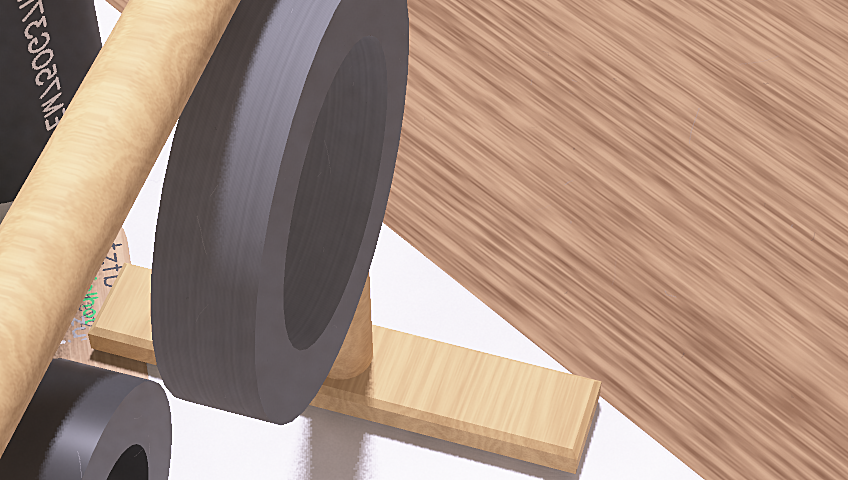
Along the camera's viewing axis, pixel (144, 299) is 0.635m out.
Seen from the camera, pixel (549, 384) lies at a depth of 0.613m.
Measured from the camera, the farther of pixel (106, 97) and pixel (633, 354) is pixel (633, 354).
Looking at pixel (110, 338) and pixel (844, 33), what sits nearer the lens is pixel (110, 338).
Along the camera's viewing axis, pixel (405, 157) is 1.576m out.
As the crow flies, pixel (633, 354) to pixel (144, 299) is 0.858m.
